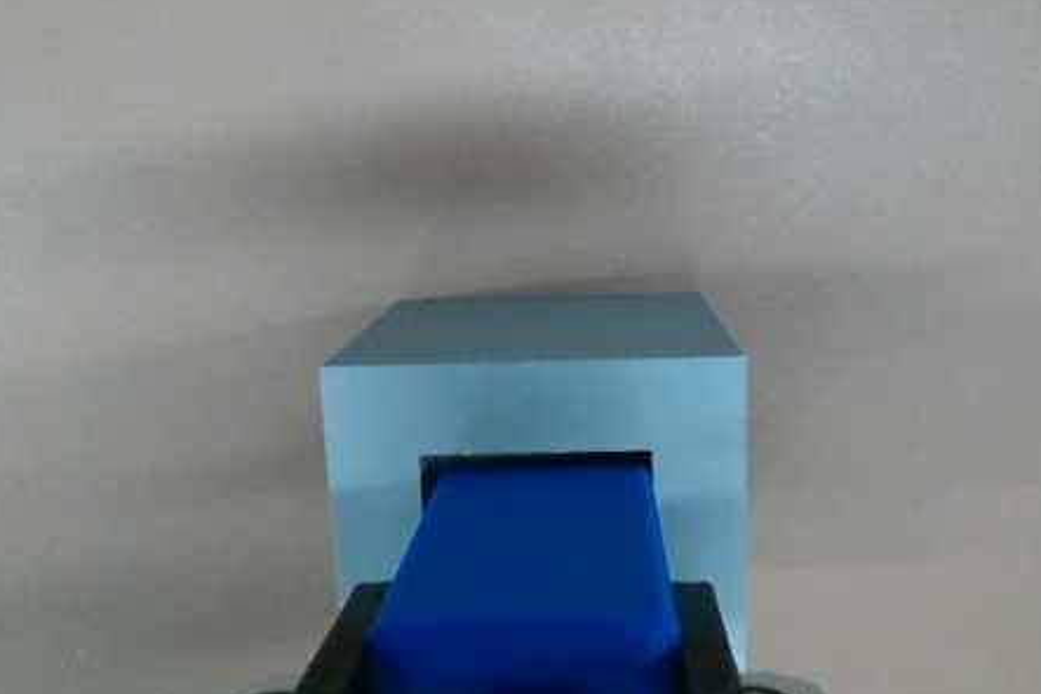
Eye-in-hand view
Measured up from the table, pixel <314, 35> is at 0 cm.
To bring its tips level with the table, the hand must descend 12 cm.
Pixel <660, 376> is 8 cm above the table.
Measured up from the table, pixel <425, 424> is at 8 cm.
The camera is 27 cm above the table.
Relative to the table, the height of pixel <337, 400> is 8 cm.
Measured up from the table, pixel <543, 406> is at 8 cm.
